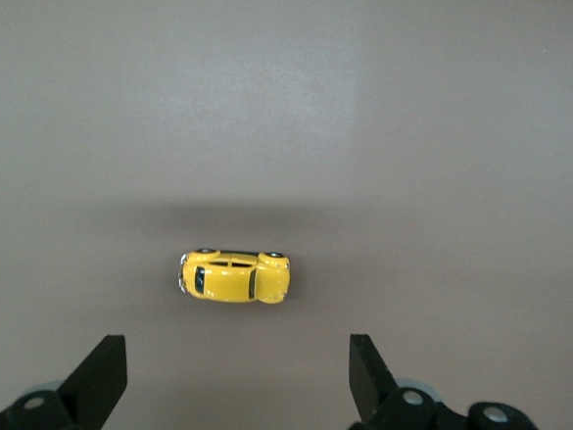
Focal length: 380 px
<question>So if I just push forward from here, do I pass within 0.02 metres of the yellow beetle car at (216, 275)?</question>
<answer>nope</answer>
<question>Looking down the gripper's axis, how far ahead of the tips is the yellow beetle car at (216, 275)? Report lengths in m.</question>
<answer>0.190 metres</answer>
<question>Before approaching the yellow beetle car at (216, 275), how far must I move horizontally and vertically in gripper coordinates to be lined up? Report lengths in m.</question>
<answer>0.033 metres left, then 0.026 metres down</answer>
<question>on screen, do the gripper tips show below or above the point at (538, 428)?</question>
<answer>above</answer>
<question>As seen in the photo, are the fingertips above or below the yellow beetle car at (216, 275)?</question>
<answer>below</answer>
